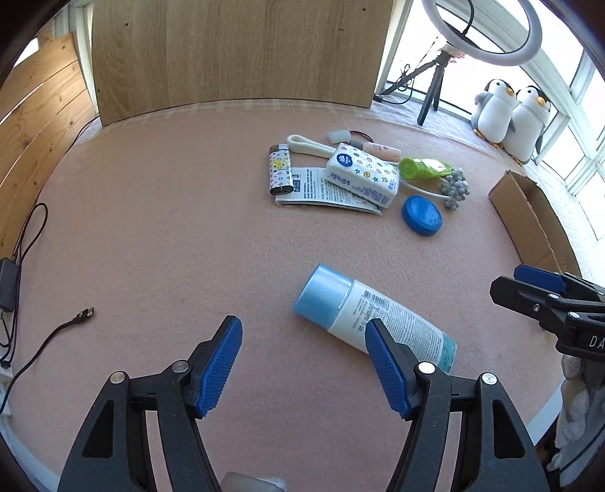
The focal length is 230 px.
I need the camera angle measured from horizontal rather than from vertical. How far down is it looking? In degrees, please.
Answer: 58 degrees.
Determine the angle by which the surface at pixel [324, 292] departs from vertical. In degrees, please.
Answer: 79 degrees.
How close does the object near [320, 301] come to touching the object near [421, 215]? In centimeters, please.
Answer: 11.3 centimeters.
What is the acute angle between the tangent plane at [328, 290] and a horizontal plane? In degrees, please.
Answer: 7 degrees.
